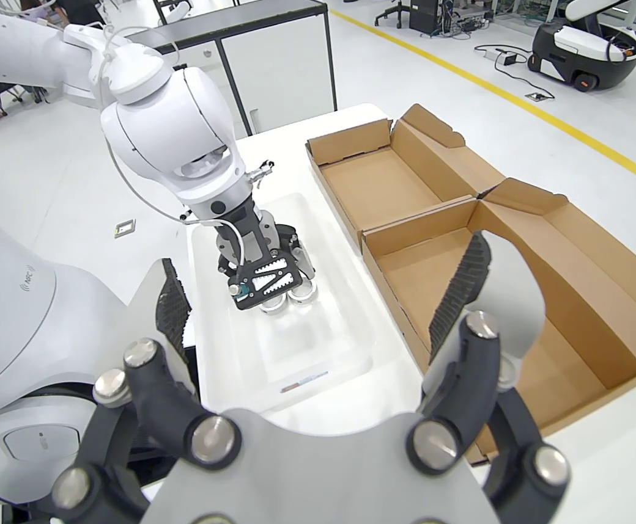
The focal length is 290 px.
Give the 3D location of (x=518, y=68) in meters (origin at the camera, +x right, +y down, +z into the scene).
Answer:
(1.683, -1.627, 2.217)

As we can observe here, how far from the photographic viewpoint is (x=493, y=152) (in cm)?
166.7

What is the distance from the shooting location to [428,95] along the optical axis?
85.31 inches

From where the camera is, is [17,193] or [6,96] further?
[6,96]

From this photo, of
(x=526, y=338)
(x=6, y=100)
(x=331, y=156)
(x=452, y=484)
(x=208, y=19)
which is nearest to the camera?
(x=452, y=484)

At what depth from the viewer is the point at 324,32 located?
0.933m

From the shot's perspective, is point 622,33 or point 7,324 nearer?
point 7,324

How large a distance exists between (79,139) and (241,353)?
3178 mm

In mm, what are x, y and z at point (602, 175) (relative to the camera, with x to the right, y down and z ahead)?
(1535, -461, 1426)

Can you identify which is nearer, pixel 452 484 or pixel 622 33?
pixel 452 484

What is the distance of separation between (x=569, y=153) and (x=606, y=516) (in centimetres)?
195.3

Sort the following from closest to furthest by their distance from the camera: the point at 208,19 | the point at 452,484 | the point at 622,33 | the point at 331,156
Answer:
the point at 452,484 < the point at 331,156 < the point at 208,19 < the point at 622,33

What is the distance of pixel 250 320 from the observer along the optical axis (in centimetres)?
48.2

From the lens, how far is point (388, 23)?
3.294 m

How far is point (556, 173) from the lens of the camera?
4.899ft

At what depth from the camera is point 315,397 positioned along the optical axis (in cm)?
40.1

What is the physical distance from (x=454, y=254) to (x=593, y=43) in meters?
2.608

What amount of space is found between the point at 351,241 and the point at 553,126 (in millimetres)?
2056

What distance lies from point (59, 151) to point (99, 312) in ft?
9.927

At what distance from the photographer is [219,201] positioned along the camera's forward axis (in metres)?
0.310

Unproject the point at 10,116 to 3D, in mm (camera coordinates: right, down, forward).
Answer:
(-3924, -1837, 3492)

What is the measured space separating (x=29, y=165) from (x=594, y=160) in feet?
13.849

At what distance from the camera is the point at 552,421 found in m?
0.332
